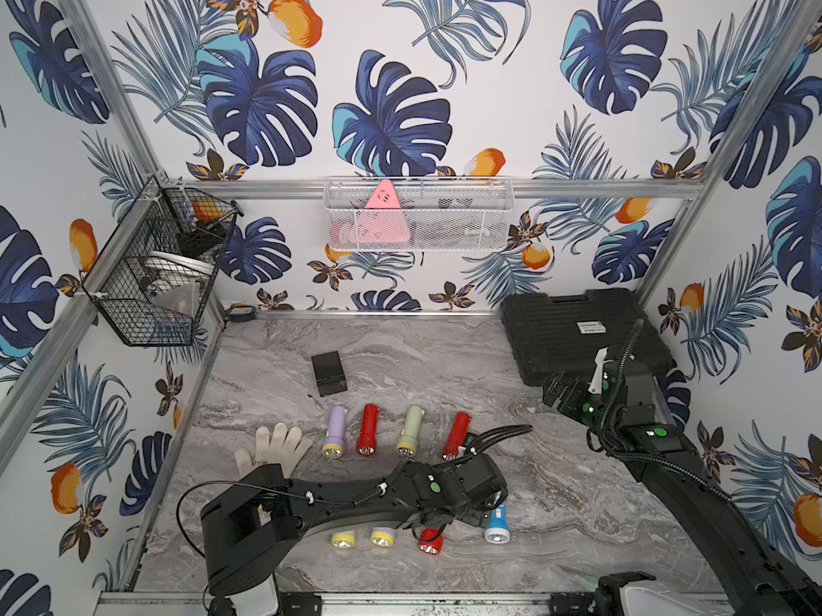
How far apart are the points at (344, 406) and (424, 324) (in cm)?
35.7
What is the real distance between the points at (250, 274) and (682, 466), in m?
1.069
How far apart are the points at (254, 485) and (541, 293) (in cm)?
98.5
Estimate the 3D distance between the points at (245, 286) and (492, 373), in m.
0.730
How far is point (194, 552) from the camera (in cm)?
84.0
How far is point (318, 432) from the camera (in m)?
0.998
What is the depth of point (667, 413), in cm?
109.4
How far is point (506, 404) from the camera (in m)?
1.056
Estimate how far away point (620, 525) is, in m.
0.871
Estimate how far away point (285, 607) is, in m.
0.768
